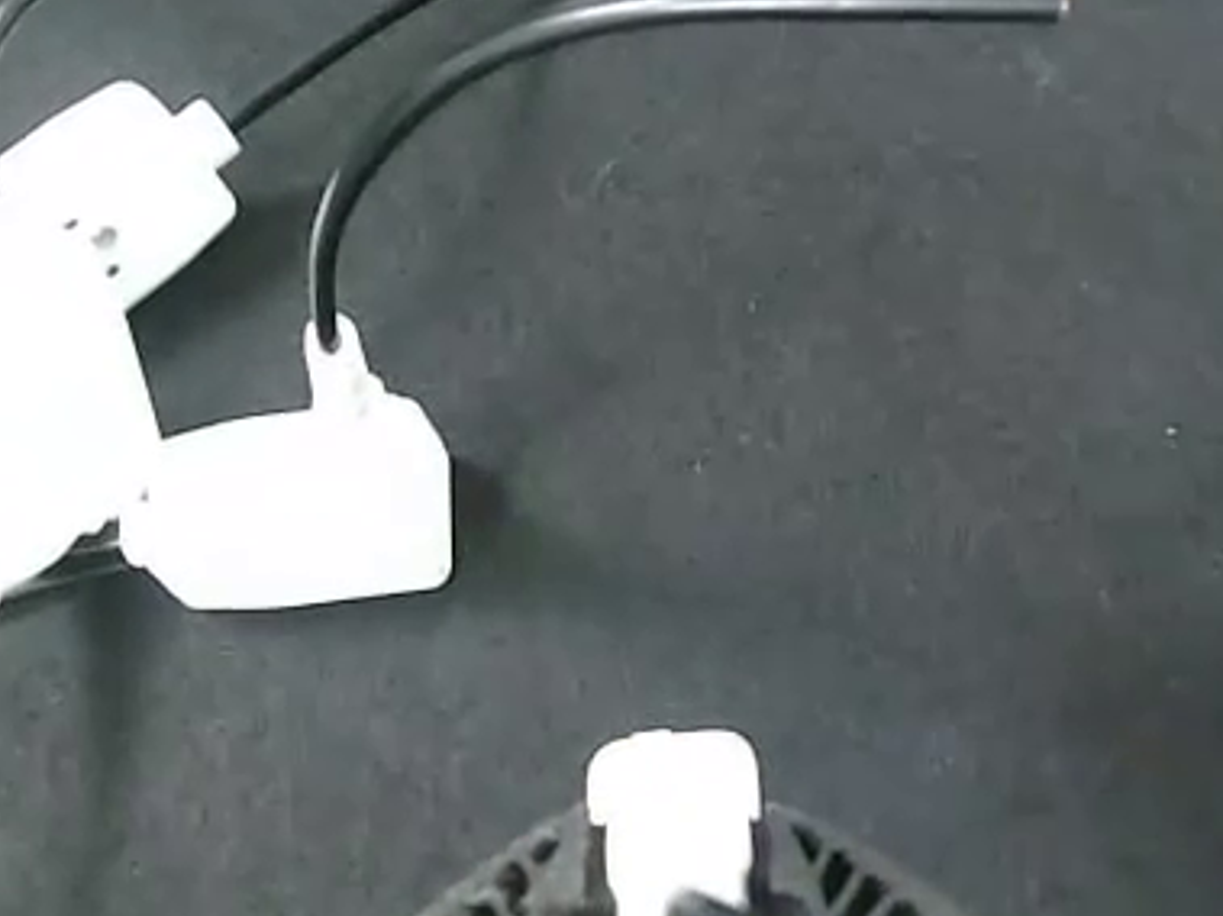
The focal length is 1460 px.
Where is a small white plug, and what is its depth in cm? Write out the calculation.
Location: (317, 504)
Endpoints: (228, 423), (364, 599)
Apparent size = sqrt((364 - 228)^2 + (599 - 423)^2) = 222 px
True size: about 3.7 cm
Distance = focal length * true size / apparent size = 1460 * 3.7 / 222 = 24.3 cm
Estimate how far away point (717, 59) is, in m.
0.299
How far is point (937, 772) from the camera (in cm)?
23.6
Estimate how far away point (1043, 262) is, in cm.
27.2
